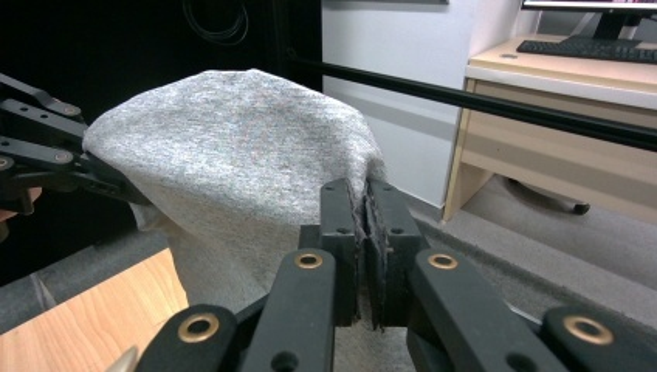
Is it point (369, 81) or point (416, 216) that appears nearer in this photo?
point (369, 81)

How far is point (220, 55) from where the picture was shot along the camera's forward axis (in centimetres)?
140.3

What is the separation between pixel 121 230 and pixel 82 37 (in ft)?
2.67

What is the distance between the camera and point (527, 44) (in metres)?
1.23

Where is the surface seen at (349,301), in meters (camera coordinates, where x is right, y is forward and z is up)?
(0.005, 0.079, -0.027)

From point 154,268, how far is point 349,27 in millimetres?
1251

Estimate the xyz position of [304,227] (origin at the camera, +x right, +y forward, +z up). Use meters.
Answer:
(-0.006, 0.091, -0.011)

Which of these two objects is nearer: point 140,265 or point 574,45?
point 140,265

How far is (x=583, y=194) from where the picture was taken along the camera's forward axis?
3.701ft

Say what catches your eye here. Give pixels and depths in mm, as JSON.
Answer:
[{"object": "fabric", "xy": [234, 155], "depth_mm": 132}]

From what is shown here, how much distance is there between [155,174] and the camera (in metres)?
0.14

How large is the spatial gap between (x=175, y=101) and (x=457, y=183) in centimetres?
147.8

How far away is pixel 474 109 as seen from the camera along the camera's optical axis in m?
0.92

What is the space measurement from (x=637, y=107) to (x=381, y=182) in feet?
3.85

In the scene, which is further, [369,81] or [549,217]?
[549,217]

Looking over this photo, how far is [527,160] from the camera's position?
1208 millimetres

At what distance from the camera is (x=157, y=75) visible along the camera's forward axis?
1262 millimetres

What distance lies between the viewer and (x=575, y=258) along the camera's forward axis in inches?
52.62
